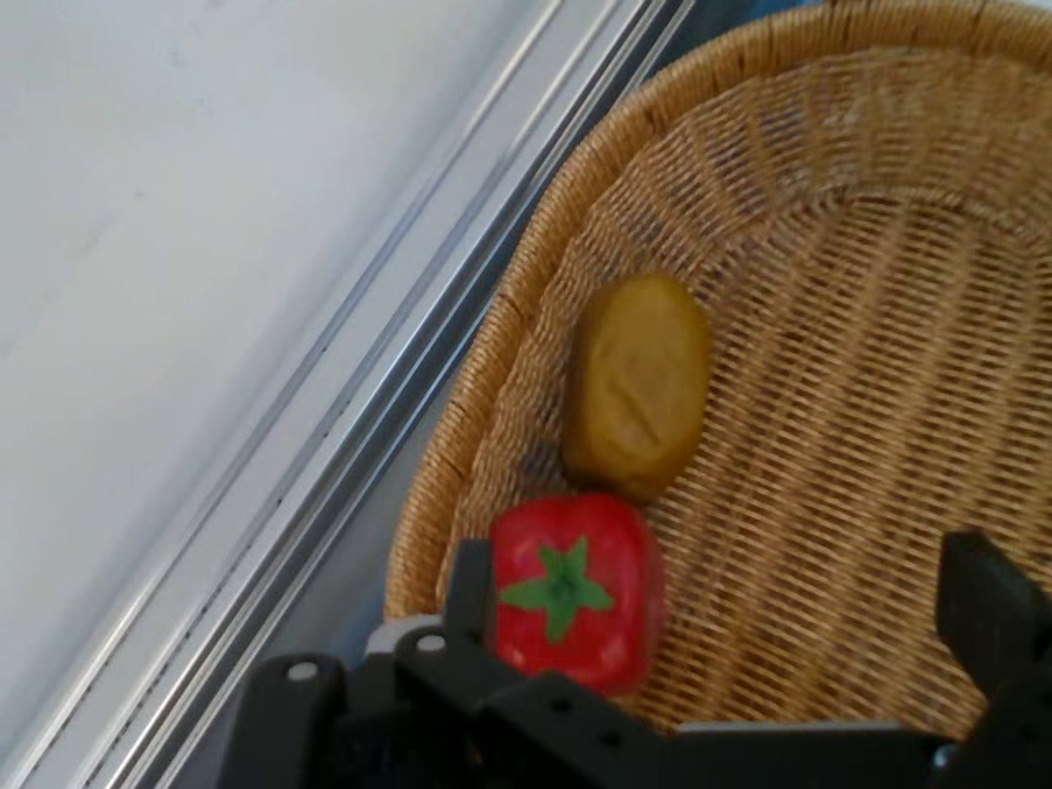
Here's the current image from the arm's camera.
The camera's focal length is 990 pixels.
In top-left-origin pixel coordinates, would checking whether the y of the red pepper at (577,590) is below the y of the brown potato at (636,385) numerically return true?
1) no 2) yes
1
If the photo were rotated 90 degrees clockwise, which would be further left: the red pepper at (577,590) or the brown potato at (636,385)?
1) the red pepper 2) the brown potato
1
